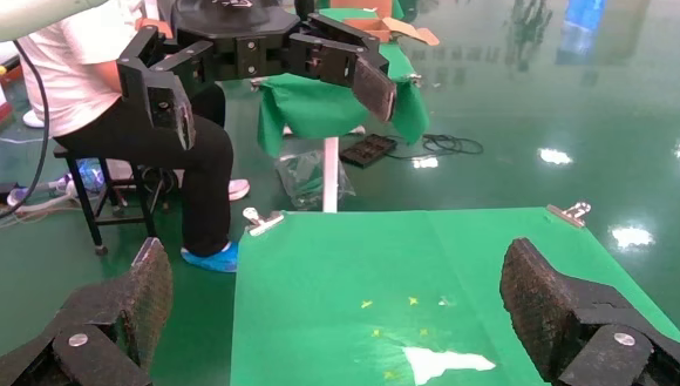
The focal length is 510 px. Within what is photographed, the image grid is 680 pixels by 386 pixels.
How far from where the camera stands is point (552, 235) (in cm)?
103.6

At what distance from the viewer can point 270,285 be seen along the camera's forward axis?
0.900 m

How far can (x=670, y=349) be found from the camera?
0.100 m

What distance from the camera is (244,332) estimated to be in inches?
31.52

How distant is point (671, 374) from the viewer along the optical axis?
0.099 metres
